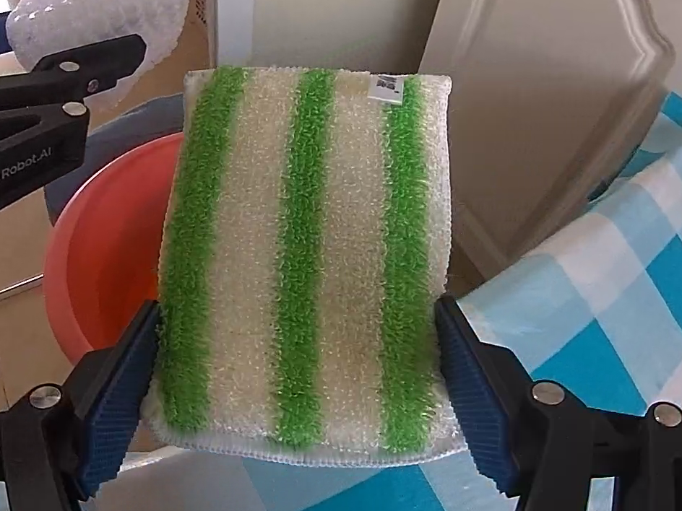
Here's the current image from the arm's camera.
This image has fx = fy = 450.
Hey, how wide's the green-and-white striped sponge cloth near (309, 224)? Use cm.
Around 7.7 cm

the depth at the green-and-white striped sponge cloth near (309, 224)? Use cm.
Around 12.2 cm

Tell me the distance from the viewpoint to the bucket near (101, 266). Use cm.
Around 31.6 cm

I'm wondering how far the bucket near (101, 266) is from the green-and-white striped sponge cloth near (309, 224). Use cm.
Around 25.4 cm

